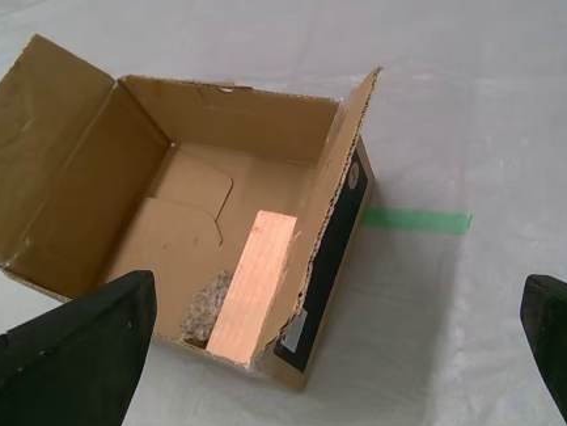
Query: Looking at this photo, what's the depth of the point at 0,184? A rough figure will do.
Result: 40 centimetres
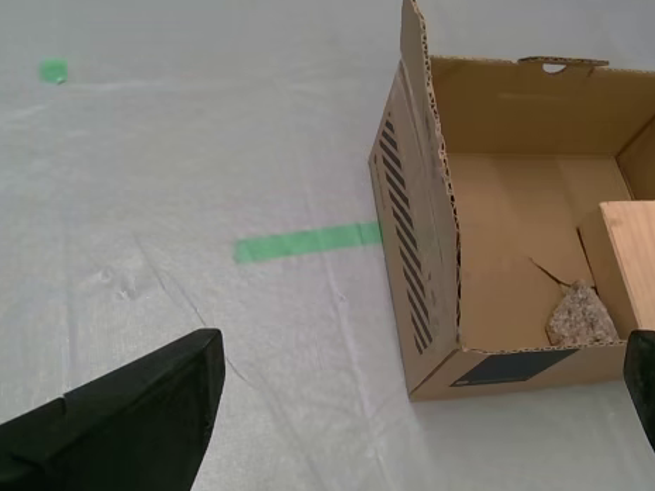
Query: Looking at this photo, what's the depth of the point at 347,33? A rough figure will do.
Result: 52 centimetres
